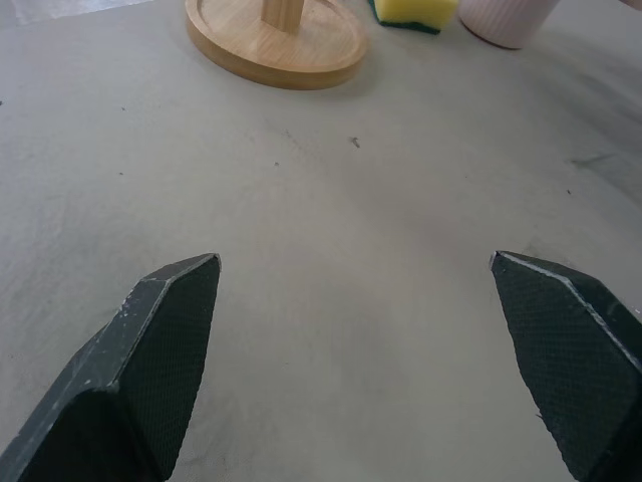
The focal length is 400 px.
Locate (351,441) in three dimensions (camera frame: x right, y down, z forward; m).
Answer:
(0.010, 0.066, 0.131)

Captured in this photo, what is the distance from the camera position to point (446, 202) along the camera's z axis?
0.213m

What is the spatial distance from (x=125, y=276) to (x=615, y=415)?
144 mm

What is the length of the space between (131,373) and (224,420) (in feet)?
0.244

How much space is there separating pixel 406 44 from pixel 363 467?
0.297 m

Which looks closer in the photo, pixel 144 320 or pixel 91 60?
pixel 144 320

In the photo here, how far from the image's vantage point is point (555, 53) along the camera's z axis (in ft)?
1.214

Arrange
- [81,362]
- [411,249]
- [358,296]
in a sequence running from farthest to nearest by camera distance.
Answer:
1. [411,249]
2. [358,296]
3. [81,362]

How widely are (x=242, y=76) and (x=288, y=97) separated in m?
0.030

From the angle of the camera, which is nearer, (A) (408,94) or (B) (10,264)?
(B) (10,264)

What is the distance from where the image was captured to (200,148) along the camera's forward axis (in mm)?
190

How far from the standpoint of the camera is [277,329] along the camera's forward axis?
14.7cm

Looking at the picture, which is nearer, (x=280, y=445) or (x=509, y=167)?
(x=280, y=445)

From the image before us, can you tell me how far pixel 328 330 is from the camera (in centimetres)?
15.2

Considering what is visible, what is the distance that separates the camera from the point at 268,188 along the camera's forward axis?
18.6 centimetres

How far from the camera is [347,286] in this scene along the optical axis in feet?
0.543

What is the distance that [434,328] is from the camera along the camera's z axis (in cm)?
16.3

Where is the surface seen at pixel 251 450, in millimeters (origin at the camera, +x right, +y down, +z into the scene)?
(-22, 64, 122)

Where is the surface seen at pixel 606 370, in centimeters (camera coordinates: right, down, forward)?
(4.5, 2.0, 6.2)

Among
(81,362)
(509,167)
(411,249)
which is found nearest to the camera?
(81,362)

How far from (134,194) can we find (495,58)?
1.028ft

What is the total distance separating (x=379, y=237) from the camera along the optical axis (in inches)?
7.31

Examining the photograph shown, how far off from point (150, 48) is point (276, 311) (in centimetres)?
17.6
